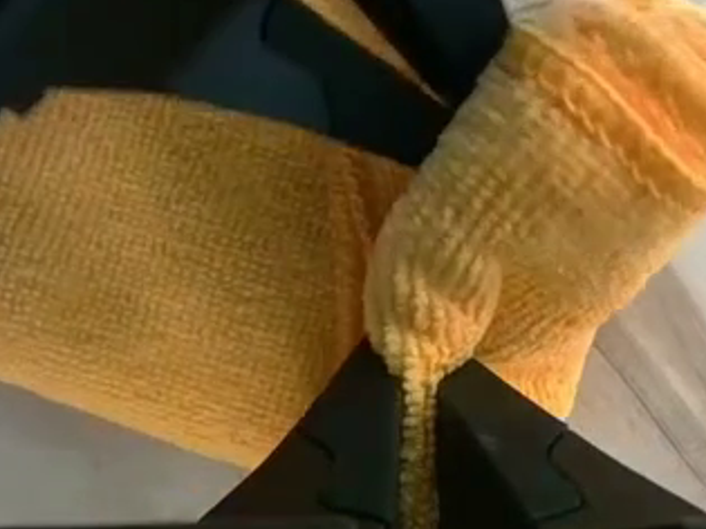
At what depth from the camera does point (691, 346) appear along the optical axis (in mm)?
145

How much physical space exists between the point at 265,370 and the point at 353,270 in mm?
23

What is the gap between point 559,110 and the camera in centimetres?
9.1

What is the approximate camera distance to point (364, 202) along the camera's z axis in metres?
0.12

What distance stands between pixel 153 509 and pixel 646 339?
101 millimetres

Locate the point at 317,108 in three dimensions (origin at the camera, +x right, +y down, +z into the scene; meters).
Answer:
(-0.004, -0.019, 0.090)

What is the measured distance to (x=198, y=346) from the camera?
0.405 feet

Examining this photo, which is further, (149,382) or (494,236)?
(149,382)

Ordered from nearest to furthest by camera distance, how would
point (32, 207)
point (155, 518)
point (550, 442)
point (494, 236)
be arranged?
1. point (550, 442)
2. point (494, 236)
3. point (32, 207)
4. point (155, 518)

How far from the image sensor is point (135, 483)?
139 millimetres

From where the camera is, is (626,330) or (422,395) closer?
(422,395)

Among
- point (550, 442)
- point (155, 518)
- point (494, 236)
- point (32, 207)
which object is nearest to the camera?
point (550, 442)

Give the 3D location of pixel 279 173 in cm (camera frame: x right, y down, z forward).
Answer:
(-1.2, -1.5, 12.2)

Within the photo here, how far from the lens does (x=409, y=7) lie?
8.3 cm

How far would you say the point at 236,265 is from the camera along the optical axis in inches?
4.82

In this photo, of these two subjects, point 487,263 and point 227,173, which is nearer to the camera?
point 487,263

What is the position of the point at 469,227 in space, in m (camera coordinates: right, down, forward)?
(0.015, -0.005, 0.093)

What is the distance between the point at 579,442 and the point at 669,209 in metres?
0.04

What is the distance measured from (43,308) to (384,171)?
0.200 ft

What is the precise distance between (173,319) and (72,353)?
0.02m

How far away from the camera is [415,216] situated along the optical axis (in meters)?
0.10

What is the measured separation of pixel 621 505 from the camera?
6.1cm

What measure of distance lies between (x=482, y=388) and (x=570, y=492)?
0.078 ft
